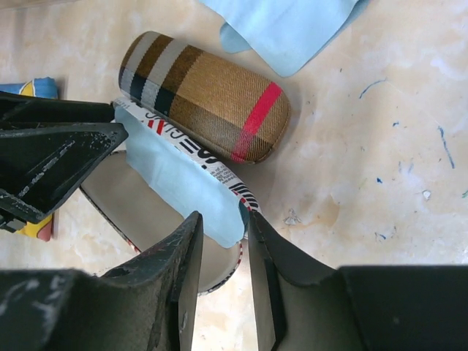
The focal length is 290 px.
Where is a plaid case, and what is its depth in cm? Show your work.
Position in the image: (235, 111)
Endpoints: (184, 131), (223, 59)
Apparent span = √((223 - 184)² + (131 - 59)²) = 82 px
True span ≈ 5.7 cm
Distance = focal length · true span / apparent span = 290 · 5.7 / 82 = 20.2 cm
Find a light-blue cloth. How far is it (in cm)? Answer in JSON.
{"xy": [287, 31], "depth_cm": 20.0}
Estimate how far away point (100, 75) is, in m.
0.309
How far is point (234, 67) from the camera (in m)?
0.195
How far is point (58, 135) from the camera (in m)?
0.183
